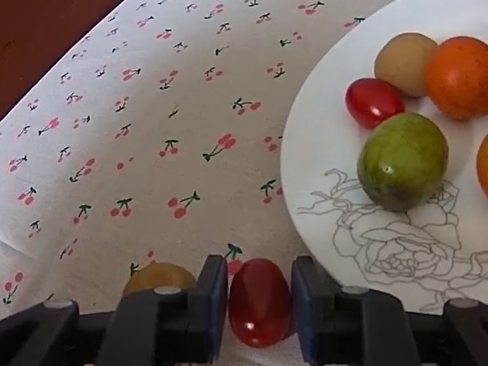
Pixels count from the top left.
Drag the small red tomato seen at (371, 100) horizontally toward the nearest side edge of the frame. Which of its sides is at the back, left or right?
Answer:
Left.
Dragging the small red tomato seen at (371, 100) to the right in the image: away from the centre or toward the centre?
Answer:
Away from the centre.
